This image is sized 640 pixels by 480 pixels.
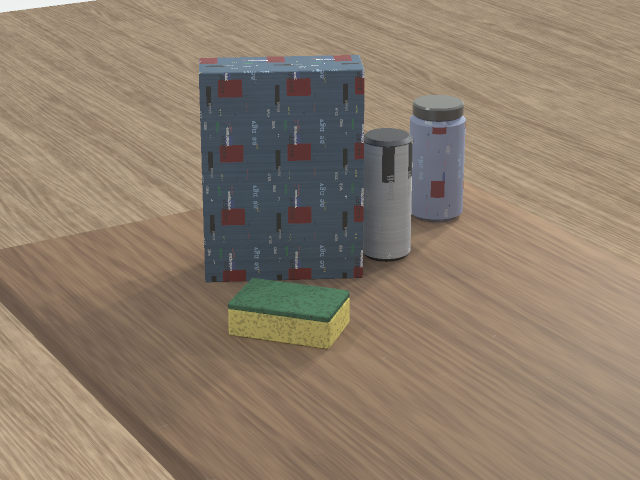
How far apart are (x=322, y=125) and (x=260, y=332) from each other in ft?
0.732

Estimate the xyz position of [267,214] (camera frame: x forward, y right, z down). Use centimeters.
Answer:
(158.8, -5.3, -2.6)

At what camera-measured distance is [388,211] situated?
64.44 inches

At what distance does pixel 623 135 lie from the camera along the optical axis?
468.8 cm

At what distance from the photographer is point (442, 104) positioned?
173.1 cm

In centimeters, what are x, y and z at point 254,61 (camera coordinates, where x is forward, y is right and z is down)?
(156.7, -6.5, -17.8)

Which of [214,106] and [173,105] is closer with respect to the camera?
[214,106]

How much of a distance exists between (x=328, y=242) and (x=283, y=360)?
0.198 metres

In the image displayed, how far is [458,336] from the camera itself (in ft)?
4.892

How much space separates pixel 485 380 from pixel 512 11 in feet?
15.998

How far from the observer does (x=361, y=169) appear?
1.577 m

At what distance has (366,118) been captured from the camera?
190.92 inches

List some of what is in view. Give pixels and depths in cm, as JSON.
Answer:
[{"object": "can", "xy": [387, 194], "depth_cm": 163.0}, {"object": "box", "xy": [282, 167], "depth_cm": 157.0}]

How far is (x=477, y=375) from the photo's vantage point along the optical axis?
141.5 cm

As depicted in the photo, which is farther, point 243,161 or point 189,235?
point 189,235

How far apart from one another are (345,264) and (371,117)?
10.736 feet

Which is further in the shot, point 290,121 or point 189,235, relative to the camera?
point 189,235

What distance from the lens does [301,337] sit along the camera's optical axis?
1467mm
